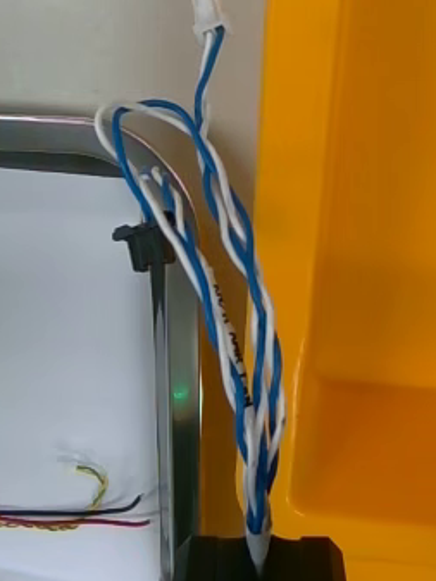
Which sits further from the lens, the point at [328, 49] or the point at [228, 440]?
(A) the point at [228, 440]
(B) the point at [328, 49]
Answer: (A) the point at [228, 440]
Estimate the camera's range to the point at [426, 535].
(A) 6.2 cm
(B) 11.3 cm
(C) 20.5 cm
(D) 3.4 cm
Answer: (C) 20.5 cm
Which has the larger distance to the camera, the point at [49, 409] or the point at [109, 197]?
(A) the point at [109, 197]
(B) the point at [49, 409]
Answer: (B) the point at [49, 409]
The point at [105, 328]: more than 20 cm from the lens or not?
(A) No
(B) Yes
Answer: (B) Yes
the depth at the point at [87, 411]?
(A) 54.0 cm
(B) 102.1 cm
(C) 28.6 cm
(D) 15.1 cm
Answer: (C) 28.6 cm
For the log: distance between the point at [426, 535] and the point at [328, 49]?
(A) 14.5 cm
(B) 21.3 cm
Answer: (A) 14.5 cm
